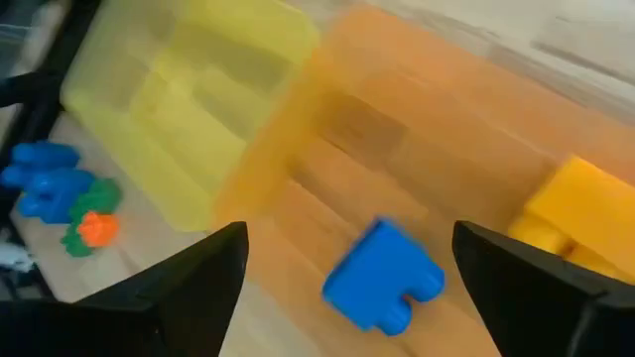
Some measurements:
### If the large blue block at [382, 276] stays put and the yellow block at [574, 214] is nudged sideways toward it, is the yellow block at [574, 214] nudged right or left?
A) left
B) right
A) left

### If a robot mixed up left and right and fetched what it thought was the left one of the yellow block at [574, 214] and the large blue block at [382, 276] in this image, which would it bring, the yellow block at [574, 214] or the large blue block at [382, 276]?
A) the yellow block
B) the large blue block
A) the yellow block

